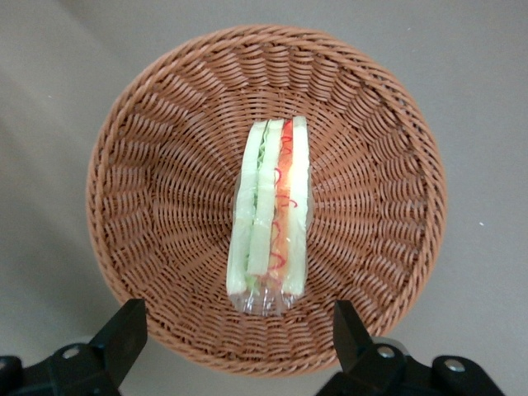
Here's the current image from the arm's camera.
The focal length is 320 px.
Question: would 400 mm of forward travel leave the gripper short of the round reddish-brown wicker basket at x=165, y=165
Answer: no

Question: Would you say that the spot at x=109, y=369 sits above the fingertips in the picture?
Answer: No.

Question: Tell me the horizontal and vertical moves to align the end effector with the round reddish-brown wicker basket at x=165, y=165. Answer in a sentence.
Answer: Depth aside, aligning with the round reddish-brown wicker basket at x=165, y=165 needs a move of 82 mm to the left and 63 mm up.

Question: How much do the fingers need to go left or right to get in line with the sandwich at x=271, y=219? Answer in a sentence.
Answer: The left/right displacement of the sandwich at x=271, y=219 relative to the tool tip is 16 mm to the right.

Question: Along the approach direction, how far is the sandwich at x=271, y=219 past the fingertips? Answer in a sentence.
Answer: Along where the gripper points, the separation between its tips and the sandwich at x=271, y=219 is 51 mm.

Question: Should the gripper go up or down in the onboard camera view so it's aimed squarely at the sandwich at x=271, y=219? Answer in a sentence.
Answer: In the wrist camera frame, the gripper points at the sandwich at x=271, y=219 by going up.

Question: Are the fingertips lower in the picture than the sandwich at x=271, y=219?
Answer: Yes.

